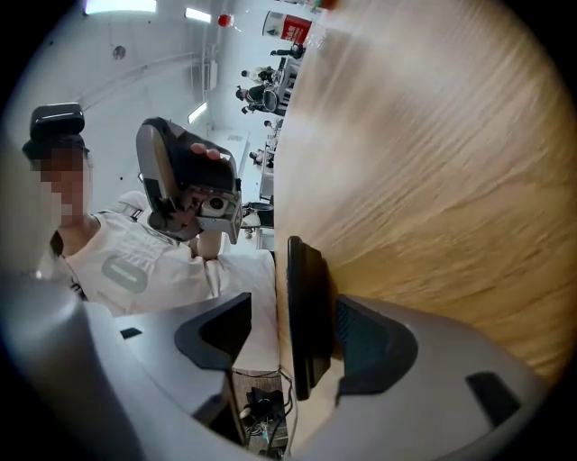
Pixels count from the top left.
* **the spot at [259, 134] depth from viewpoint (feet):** 18
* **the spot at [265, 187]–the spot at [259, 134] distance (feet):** 12
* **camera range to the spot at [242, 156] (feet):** 16
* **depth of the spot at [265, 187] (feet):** 12
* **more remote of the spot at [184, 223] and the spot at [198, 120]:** spot at [198, 120]
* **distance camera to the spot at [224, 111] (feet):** 14
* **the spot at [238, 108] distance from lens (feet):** 14
